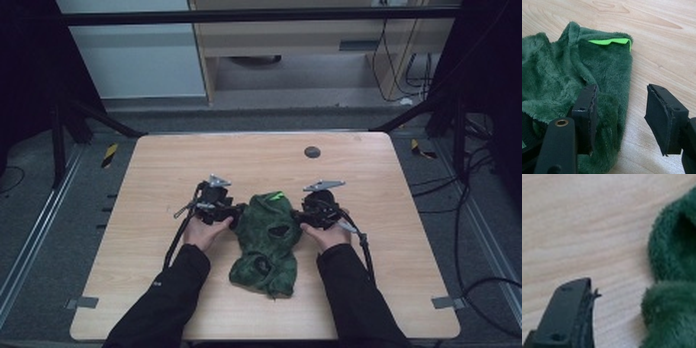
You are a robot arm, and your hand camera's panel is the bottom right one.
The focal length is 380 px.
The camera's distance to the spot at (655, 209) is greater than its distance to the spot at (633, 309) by 1.2 inches.
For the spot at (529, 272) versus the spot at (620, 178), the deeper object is the spot at (620, 178).
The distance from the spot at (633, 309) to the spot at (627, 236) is 1.4 inches.
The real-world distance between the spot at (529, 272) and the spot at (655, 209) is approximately 2.7 inches.
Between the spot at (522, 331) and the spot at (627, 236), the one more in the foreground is the spot at (522, 331).
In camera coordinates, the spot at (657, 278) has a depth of 6.3 inches.
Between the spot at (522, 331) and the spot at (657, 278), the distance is 2.4 inches.
